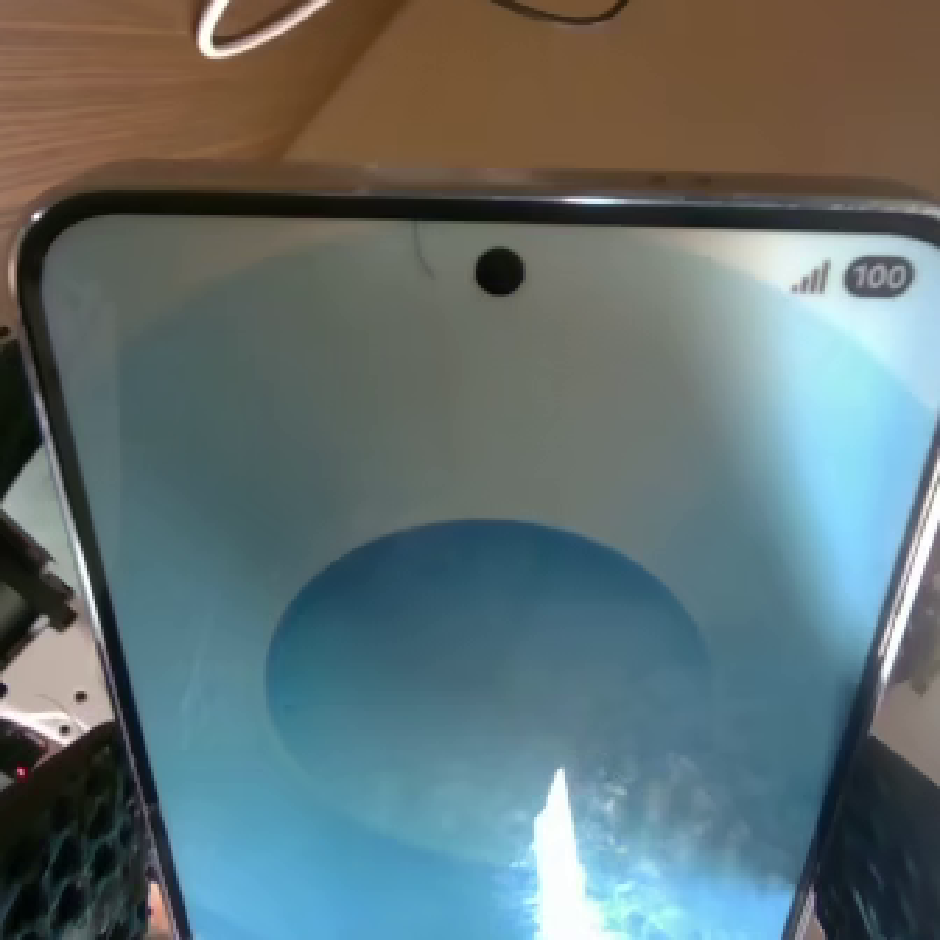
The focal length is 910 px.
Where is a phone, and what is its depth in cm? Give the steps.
Location: (502, 432)
Endpoints: (76, 558), (924, 558)
Span in the image = 924 - 76 = 848 px
Real span: about 6.9 cm
Distance = focal length * real span / span in the image = 910 * 6.9 / 848 = 7.4 cm
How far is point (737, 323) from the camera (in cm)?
6.4
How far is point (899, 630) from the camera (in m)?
0.077
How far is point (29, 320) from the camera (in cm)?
6.6
